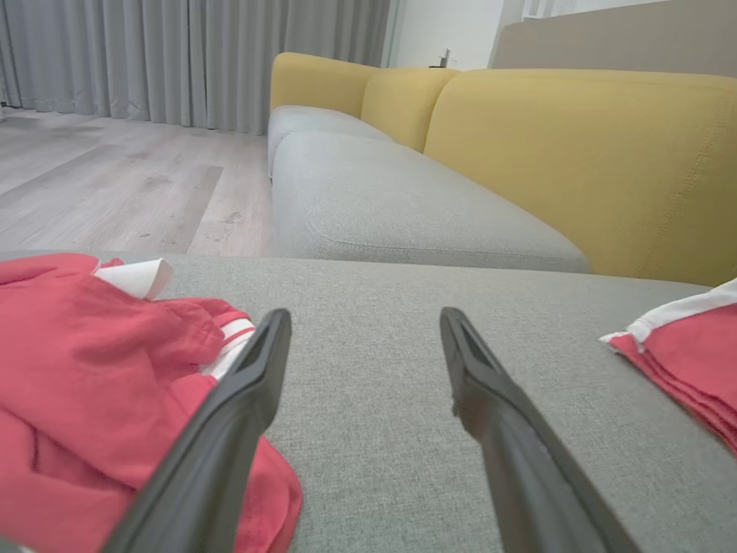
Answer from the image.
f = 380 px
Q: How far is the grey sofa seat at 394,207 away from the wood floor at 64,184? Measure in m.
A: Looks like 1.571 meters.
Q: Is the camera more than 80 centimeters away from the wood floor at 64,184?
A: Yes
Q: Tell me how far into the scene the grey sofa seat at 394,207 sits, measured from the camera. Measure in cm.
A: Approximately 67.4 centimeters.
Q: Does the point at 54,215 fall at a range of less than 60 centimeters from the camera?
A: No
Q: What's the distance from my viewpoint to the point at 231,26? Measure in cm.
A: The depth is 297.5 centimeters.
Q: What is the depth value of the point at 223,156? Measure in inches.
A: It's 95.0 inches away.
